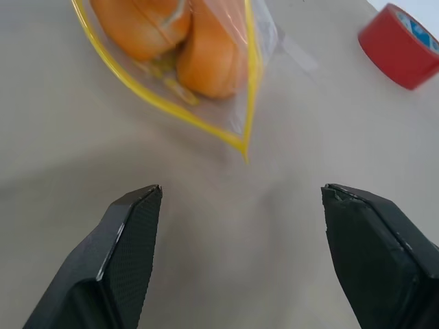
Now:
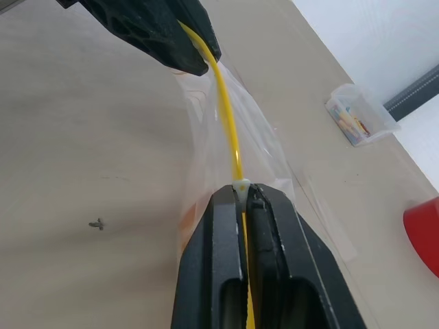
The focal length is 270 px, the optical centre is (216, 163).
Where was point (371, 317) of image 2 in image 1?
[342, 115]
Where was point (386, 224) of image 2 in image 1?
[342, 42]
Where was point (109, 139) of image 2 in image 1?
out of view
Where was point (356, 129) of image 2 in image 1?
out of view
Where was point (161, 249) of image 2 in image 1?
[66, 59]
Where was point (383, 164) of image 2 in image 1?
out of view
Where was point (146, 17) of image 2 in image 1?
out of view
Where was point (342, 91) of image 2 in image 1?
out of view
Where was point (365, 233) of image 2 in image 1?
[321, 49]
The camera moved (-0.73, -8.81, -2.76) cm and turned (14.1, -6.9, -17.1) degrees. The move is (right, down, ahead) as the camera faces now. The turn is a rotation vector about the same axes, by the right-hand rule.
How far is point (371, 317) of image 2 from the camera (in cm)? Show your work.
In image 1: (342, 115)
Lens distortion: small
With the camera's turn undone = (342, 115) rotated by (-14.1, 6.9, 17.1) degrees = (384, 227)
Parallax in y = 227 − 317 = -90 px
Pixels from centre = 227 − 163 = 64 px
Depth = (focal length × move down − pixels from centre × move ahead) ÷ parallax = (270 × (-8.81) − 64 × (-2.76)) ÷ (-90) = (-2378.7 − (-176.64)) ÷ (-90) = -2202.06 ÷ (-90) = 24.5 cm
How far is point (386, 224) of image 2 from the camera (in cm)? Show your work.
In image 1: (342, 42)
Lens distortion: small
With the camera's turn undone = (342, 42) rotated by (-14.1, 6.9, 17.1) degrees = (396, 155)
Parallax in y = 155 − 224 = -69 px
Pixels from centre = 155 − 163 = -8 px
Depth = (focal length × move down − pixels from centre × move ahead) ÷ parallax = (270 × (-8.81) − (-8) × (-2.76)) ÷ (-69) = (-2378.7 − 22.08) ÷ (-69) = -2400.78 ÷ (-69) = 34.8 cm
